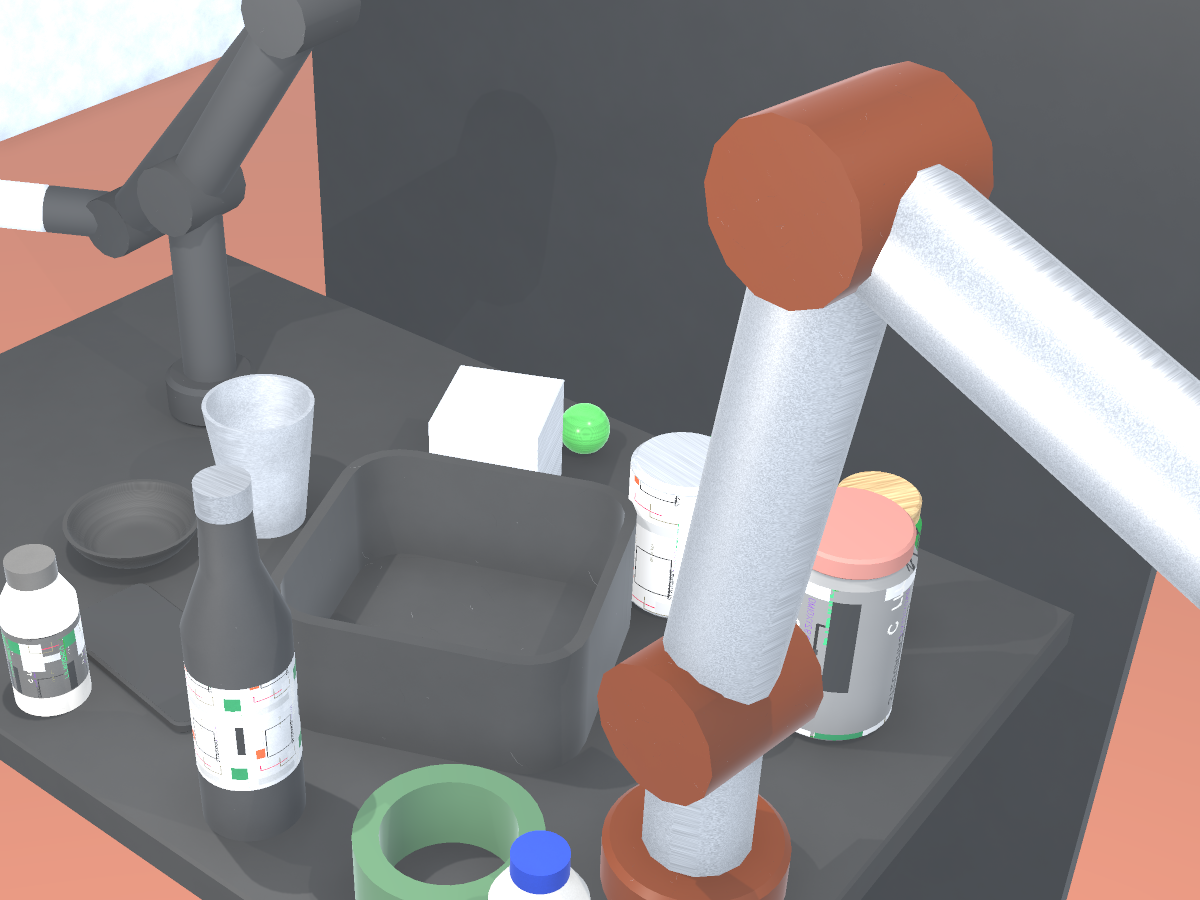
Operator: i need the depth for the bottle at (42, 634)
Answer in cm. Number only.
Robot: 102.0
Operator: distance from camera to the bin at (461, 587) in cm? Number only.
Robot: 117.3
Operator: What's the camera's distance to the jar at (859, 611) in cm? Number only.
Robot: 99.8
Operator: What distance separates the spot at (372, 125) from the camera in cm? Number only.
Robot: 160.1
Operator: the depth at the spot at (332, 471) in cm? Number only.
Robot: 129.1
